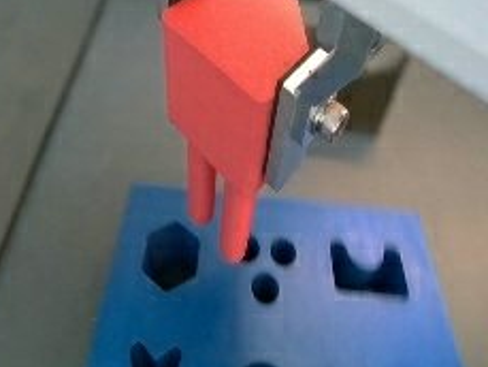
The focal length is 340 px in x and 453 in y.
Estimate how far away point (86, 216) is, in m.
0.318
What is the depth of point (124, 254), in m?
0.241
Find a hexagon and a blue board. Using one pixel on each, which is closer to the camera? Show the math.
Hexagon: at (171, 259), depth ≈ 27.7 cm
Blue board: at (335, 314), depth ≈ 21.9 cm
Comparison: 21.9 < 27.7
Answer: blue board
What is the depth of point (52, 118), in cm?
37.8
